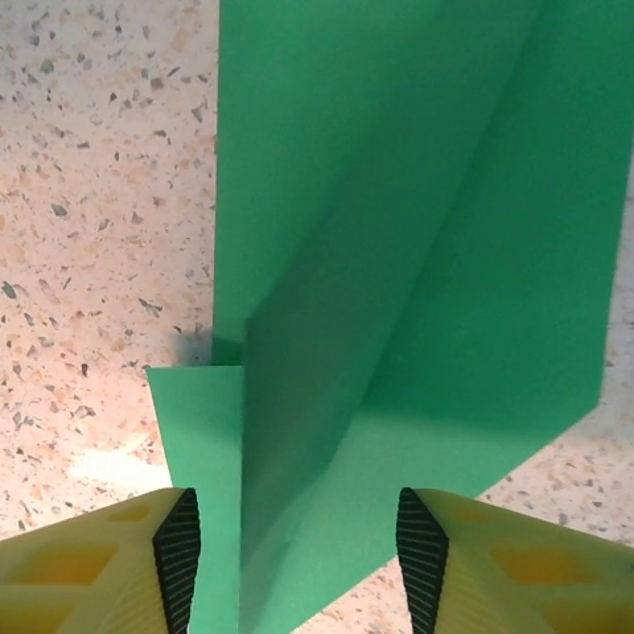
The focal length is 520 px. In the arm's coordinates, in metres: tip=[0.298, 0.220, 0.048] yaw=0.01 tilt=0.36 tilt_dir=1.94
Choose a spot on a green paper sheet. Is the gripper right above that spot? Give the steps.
Green paper sheet: at (488, 370)
Spot straight below the gripper: (318, 438)
Offset right in the picture ≈ 0.041 m
Offset up in the picture ≈ 0.019 m
Picture right, in the arm's axes = (cos(yaw), sin(yaw)) = (cos(0.01), sin(0.01)) = (1.000, 0.010)
Picture up, in the arm's axes = (-sin(yaw), cos(yaw)) = (-0.010, 1.000)
Move = offset right * picture right + offset up * picture up = 0.041 * (1.000, 0.010) + 0.019 * (-0.010, 1.000) = (0.041, 0.019) m
Goal = tip + move = (0.298, 0.220) + (0.041, 0.019) = (0.339, 0.239) m
Length of the move = sqrt(0.041^2 + 0.019^2) = 0.045 m
Lined up (within 0.02 m)? 0.045 >= 0.02, so no
